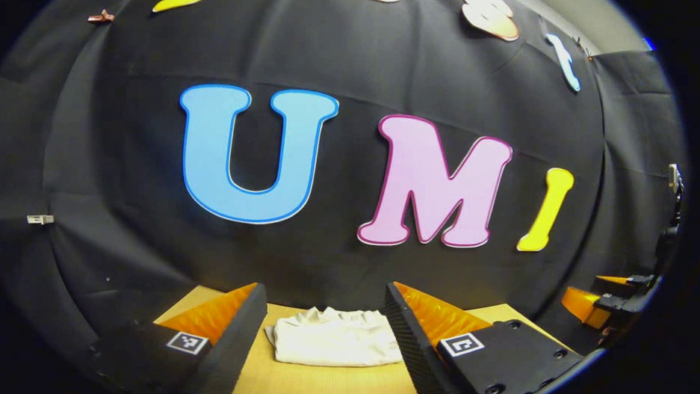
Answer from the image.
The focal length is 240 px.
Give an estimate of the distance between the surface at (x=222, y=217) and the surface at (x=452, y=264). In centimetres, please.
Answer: 56.4
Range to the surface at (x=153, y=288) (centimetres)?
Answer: 49.8
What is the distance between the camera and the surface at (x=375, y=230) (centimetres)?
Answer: 49.5
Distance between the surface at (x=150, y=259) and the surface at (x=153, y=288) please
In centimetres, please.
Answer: 11.7
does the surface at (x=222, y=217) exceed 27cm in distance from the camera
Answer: yes
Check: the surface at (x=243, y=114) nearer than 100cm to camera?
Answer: yes
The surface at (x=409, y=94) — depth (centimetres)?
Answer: 43.2
